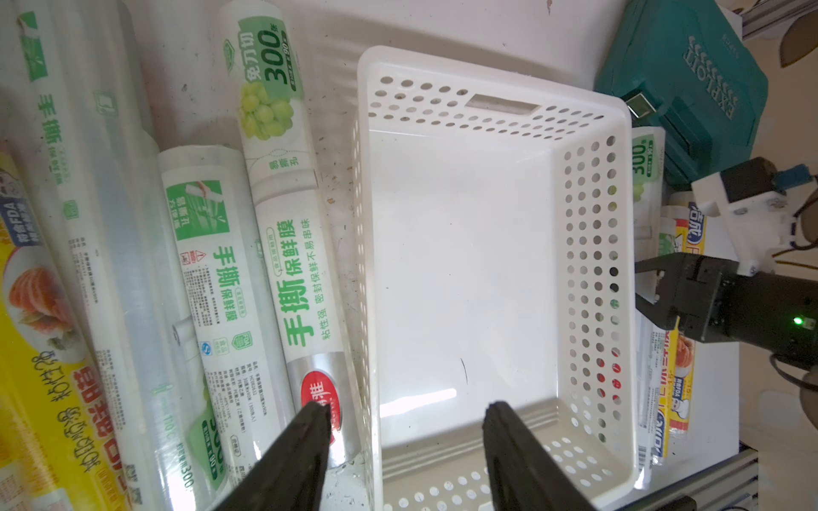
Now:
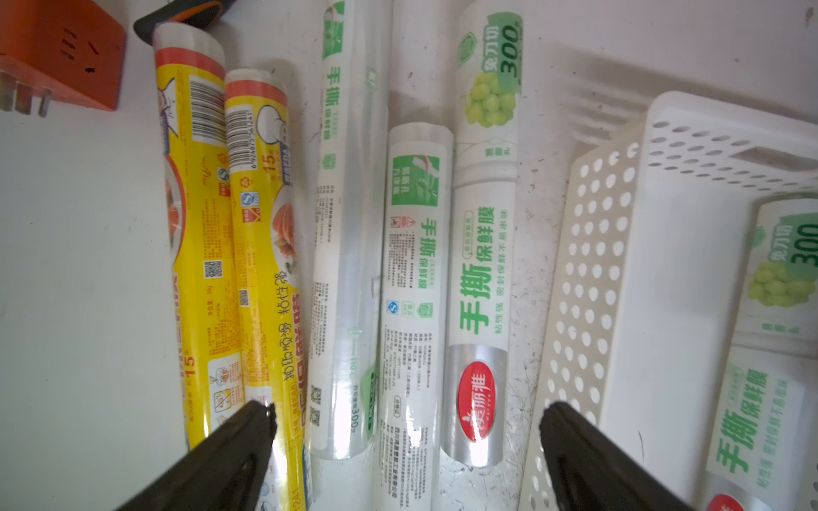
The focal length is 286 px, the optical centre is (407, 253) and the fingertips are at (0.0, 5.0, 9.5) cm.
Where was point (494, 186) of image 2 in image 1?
[288, 198]
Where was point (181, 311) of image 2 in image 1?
out of view
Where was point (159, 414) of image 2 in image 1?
out of view
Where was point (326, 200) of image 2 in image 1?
[80, 255]
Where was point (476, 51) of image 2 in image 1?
[236, 60]
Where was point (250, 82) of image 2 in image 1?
out of view
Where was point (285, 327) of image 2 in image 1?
[69, 412]
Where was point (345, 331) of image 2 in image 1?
[148, 392]
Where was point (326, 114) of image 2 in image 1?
[51, 154]
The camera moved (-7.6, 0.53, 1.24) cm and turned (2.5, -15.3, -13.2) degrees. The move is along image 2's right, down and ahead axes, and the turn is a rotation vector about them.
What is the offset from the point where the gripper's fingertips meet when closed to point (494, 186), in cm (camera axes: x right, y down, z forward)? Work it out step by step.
In image 1: (288, 198)
Lens distortion: small
Corrected for the turn = (288, 198) rotated by (-2.5, 15.3, 13.2) degrees = (383, 198)
Parallax in x = 383 − 494 = -111 px
Pixels from centre = 383 − 407 = -24 px
Depth = (focal length × move right − pixels from centre × move ahead) ÷ parallax = (286 × (-7.6) − (-24) × 1.24) ÷ (-111) = (-2173.6 − (-29.76)) ÷ (-111) = -2143.84 ÷ (-111) = 19.3 cm
Right of the camera ≈ 5.9 cm
Down from the camera ≈ -4.2 cm
From the fingertips = (right, down, depth) − fingertips = (5.9, -4.2, 19.3) − (0.0, 5.0, 9.5) = (5.9, -9.2, 9.8) cm
Would closing now pinch that exact spot? no
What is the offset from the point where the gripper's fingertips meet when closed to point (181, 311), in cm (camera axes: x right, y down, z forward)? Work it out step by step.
In image 1: out of view, so can't triangulate
Depth by eye ≈ 18.3 cm
Right of the camera ≈ -14.5 cm
Down from the camera ≈ 3.5 cm
From the fingertips = (right, down, depth) − fingertips = (-14.5, 3.5, 18.3) − (0.0, 5.0, 9.5) = (-14.5, -1.5, 8.8) cm
Would closing now pinch that exact spot? no
